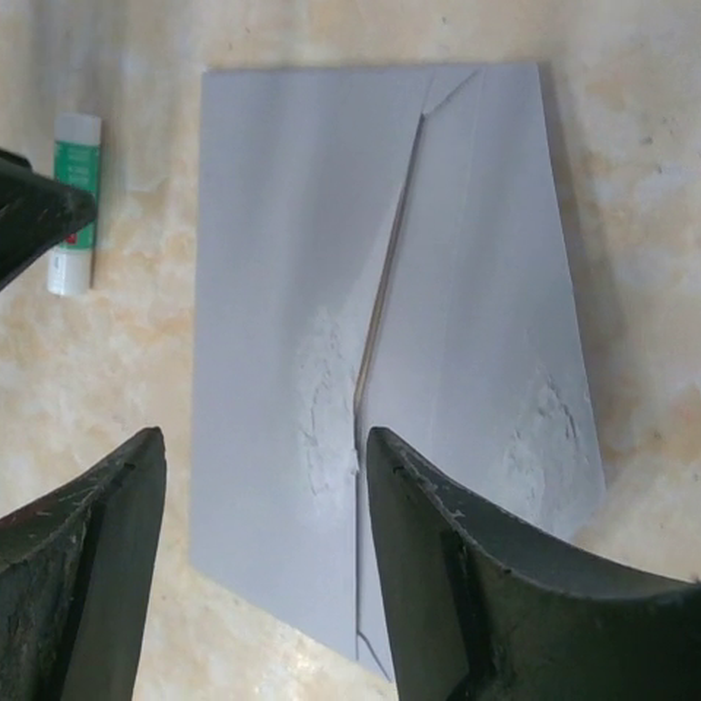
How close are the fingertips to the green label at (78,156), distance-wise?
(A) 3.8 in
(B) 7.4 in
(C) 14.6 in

B

